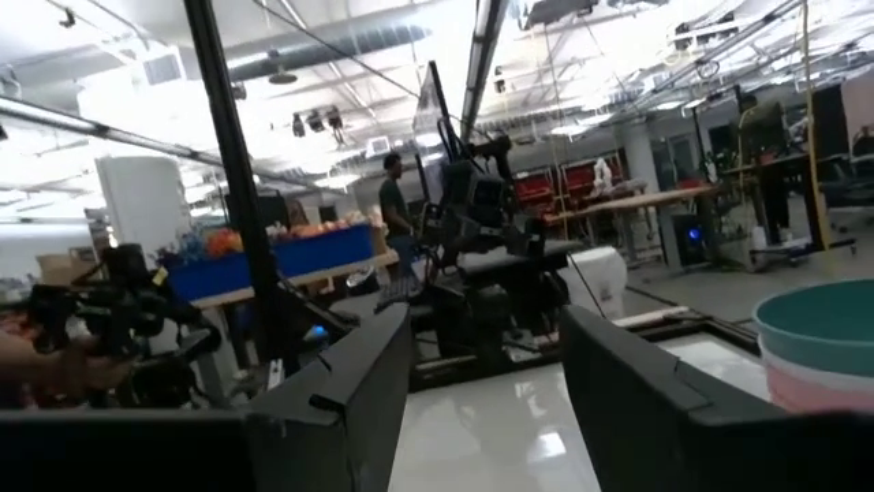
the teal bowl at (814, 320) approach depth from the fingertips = 8 inches
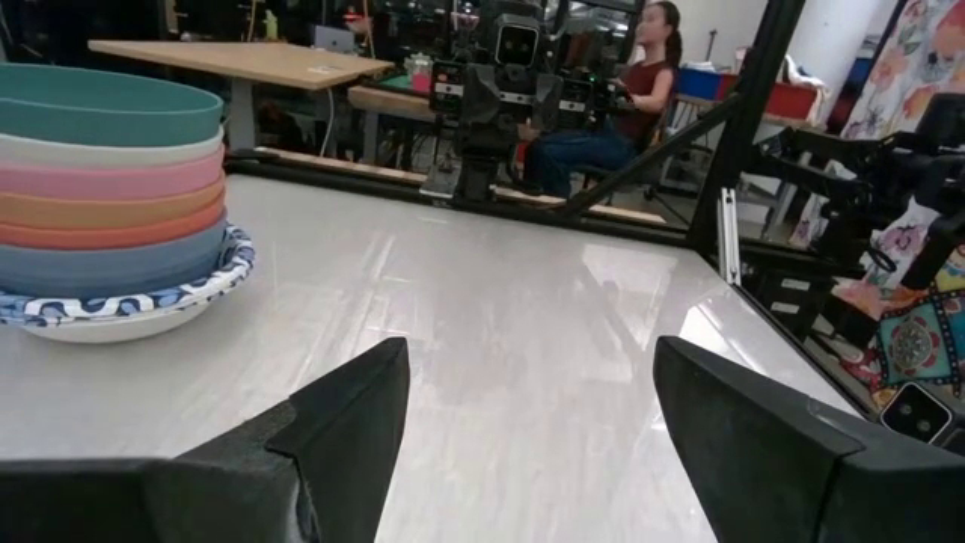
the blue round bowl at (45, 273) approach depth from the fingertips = 7 inches
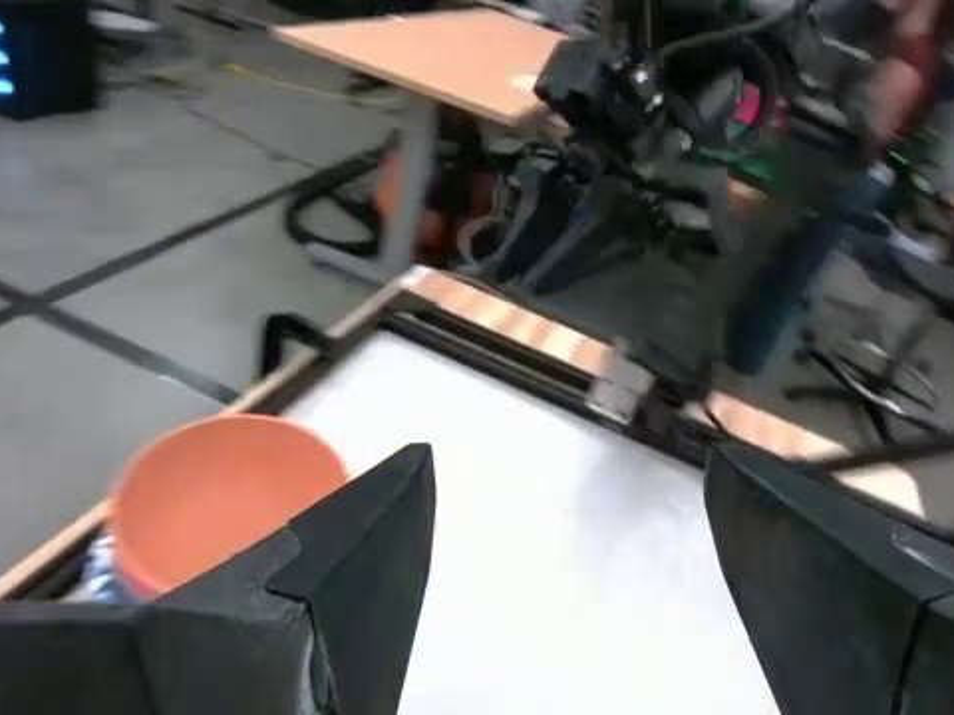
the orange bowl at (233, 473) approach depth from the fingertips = 13 inches
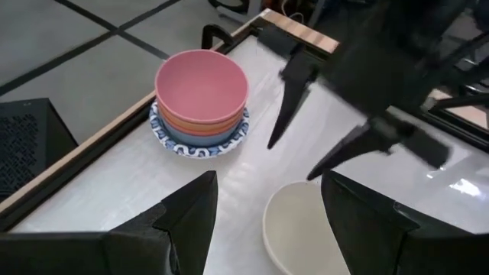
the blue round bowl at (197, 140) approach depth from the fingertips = 12 inches
